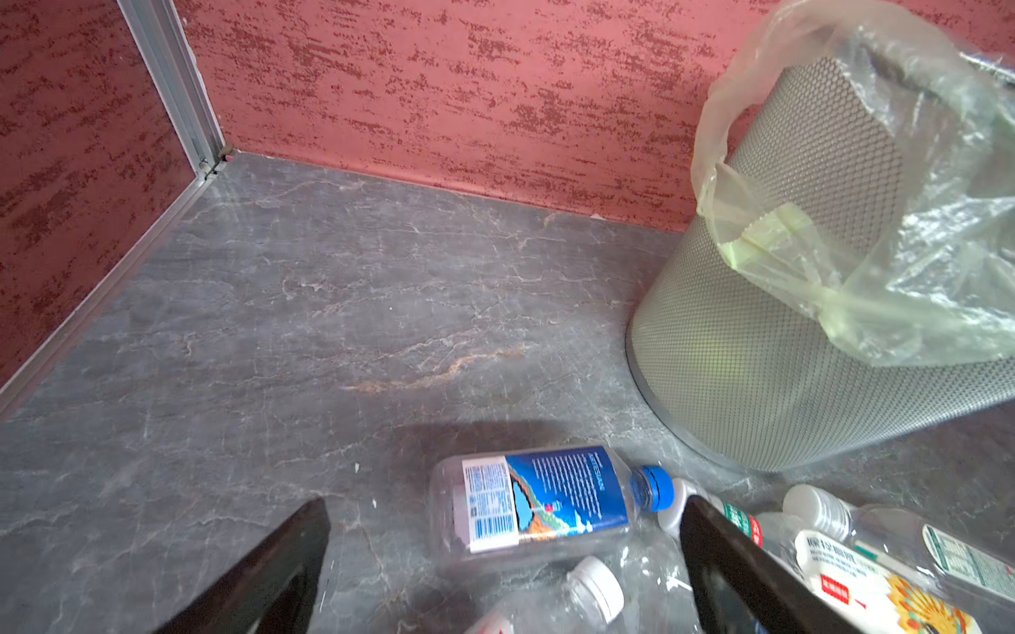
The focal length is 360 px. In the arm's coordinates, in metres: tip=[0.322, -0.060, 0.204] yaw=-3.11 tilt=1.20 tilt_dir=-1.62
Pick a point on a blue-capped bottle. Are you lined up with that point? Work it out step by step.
Blue-capped bottle: at (533, 507)
Where the gripper would land if it went straight down: (440, 603)
Gap right in the picture: about 0.048 m
Gap up in the picture: about 0.038 m
Picture right, in the arm's axes = (cos(yaw), sin(yaw)) = (cos(-3.11), sin(-3.11)) = (-1.000, -0.032)
Picture up, in the arm's axes = (-sin(yaw), cos(yaw)) = (0.032, -1.000)
Move = gap right * picture right + gap up * picture up = 0.048 * (-1.000, -0.032) + 0.038 * (0.032, -1.000) = (-0.047, -0.040) m
Target = tip + move = (0.322, -0.060) + (-0.047, -0.040) = (0.275, -0.100) m
Distance to move = sqrt((-0.047)^2 + (-0.040)^2) = 0.062 m
Lined up (within 0.02 m)? 0.062 >= 0.02, so no
